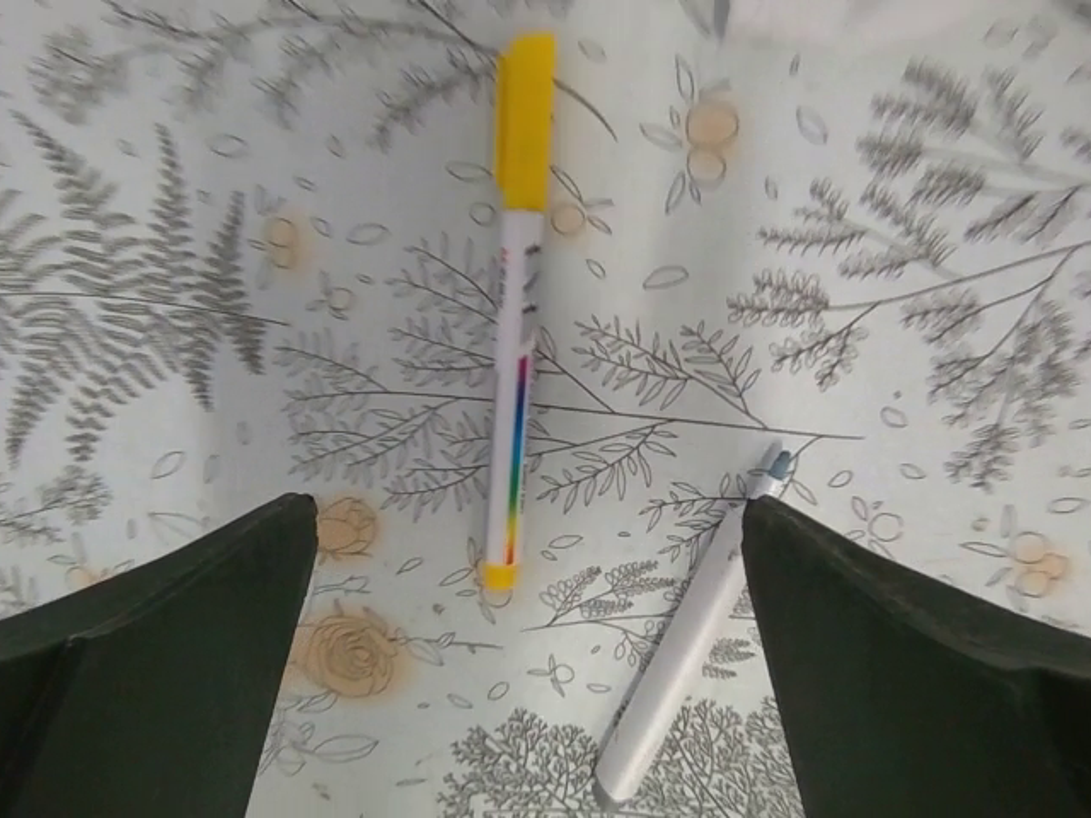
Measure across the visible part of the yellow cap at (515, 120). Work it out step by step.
Actual span ≈ 1.4 cm
Opposite edges: (494, 119), (549, 122)
Apparent span = √((549 - 494)² + (122 - 119)²) = 55 px
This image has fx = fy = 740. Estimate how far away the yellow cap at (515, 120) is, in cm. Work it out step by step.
Distance = focal length · actual span / apparent span = 740 · 1.4 / 55 = 18.8 cm
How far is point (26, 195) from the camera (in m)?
0.207
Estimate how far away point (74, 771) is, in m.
0.072
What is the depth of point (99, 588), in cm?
9.4
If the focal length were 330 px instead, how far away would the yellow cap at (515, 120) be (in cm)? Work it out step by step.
Distance = focal length · actual span / apparent span = 330 · 1.4 / 55 = 8.4 cm
